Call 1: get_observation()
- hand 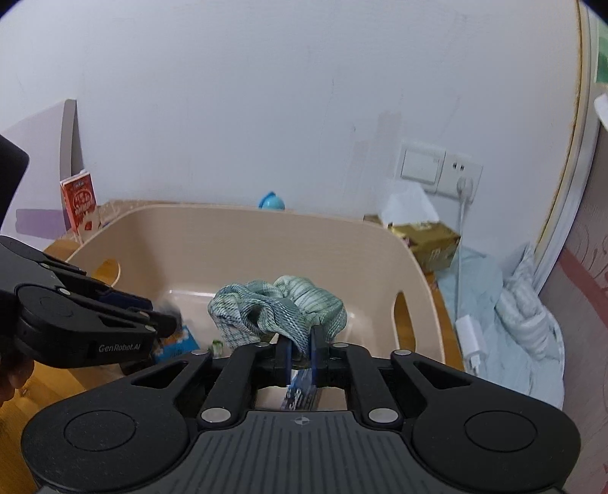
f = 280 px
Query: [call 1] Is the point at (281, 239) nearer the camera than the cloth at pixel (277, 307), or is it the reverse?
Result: The cloth at pixel (277, 307)
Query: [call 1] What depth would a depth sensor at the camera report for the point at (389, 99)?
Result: About 16.5in
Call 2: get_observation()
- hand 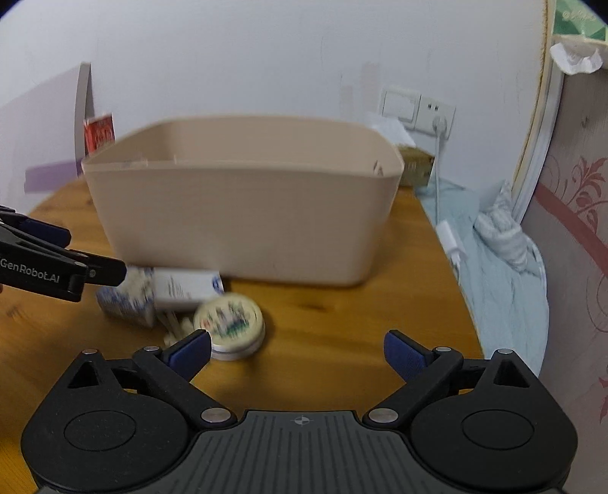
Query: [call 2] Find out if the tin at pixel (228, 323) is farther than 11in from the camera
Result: Nope
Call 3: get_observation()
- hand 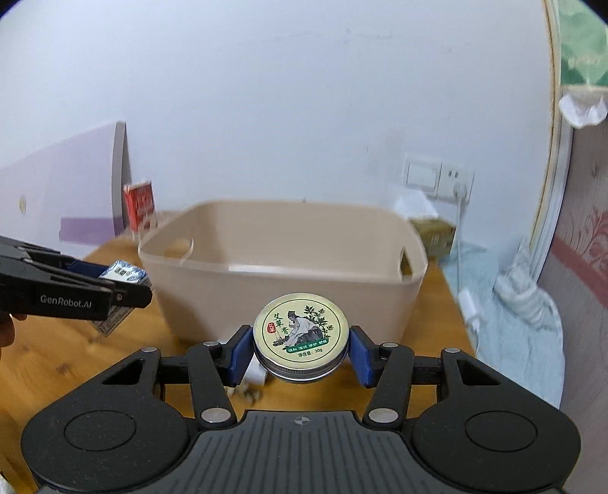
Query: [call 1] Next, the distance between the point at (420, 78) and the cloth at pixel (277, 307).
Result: About 19.1in
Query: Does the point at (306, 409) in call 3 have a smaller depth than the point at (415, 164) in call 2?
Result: Yep
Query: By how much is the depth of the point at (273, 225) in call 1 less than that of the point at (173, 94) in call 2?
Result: 10.3in
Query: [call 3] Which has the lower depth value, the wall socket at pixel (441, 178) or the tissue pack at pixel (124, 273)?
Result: The tissue pack
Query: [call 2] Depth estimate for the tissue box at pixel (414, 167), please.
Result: About 17.7in
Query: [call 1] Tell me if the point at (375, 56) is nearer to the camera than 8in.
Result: Nope
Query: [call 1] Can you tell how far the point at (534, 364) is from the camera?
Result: About 13.5in
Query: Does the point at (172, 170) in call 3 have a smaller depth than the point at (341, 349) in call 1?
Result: Nope
